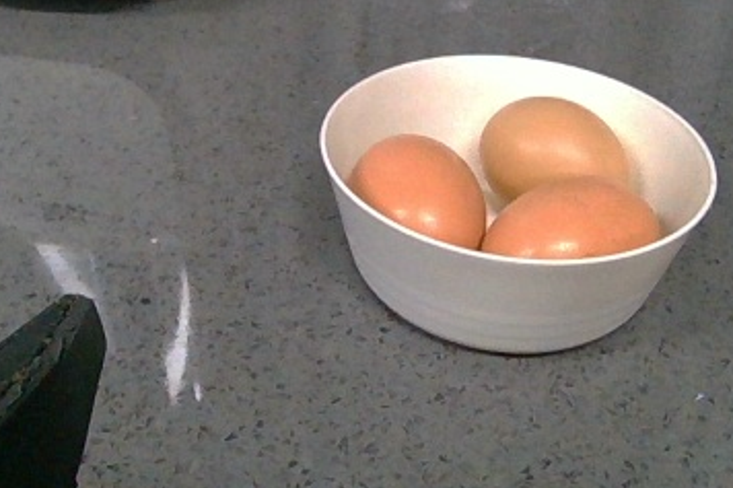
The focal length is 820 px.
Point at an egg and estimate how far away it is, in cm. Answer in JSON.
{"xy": [408, 178], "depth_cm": 24.7}
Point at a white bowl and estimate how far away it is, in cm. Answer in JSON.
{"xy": [482, 301], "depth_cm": 21.6}
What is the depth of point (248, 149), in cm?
33.2
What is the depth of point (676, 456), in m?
0.21
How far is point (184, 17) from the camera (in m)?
0.45
